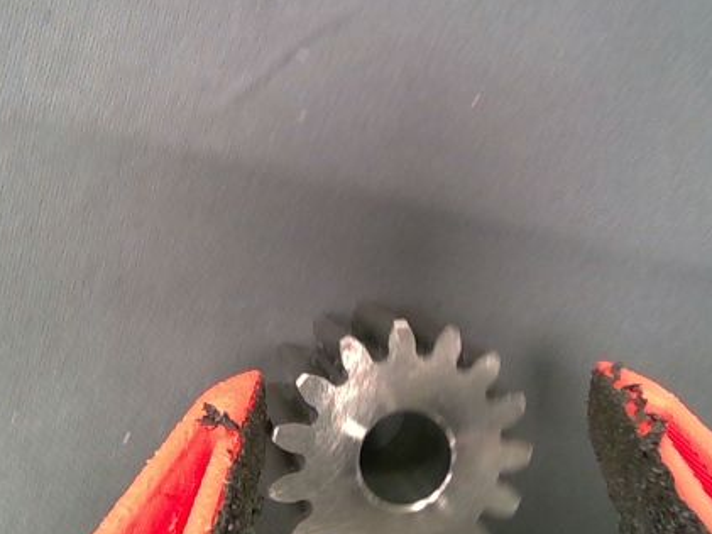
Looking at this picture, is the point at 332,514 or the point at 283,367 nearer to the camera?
the point at 332,514

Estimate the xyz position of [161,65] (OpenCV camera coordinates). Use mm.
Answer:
(-36, -38, 120)

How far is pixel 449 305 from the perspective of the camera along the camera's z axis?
138mm

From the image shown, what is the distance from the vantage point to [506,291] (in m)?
0.141

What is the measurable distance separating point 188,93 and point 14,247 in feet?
0.140

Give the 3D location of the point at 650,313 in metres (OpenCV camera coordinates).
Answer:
(0.067, 0.011, 0.147)

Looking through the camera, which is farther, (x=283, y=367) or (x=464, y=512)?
(x=283, y=367)

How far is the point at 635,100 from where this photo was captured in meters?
0.140

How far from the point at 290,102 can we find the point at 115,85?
0.033 meters

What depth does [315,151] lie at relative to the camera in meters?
0.129

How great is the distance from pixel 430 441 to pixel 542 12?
9.1 centimetres

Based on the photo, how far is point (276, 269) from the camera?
0.429 feet

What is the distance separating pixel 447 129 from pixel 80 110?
7.2cm

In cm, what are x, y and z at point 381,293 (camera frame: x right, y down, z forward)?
(0.5, 0.5, 13.5)

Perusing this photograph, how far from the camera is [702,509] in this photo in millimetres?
70

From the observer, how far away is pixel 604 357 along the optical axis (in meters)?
0.145

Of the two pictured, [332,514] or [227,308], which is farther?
[227,308]

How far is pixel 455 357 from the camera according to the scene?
100 millimetres

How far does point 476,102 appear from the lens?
134mm

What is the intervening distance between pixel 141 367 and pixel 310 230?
0.042m

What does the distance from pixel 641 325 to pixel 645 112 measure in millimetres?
48
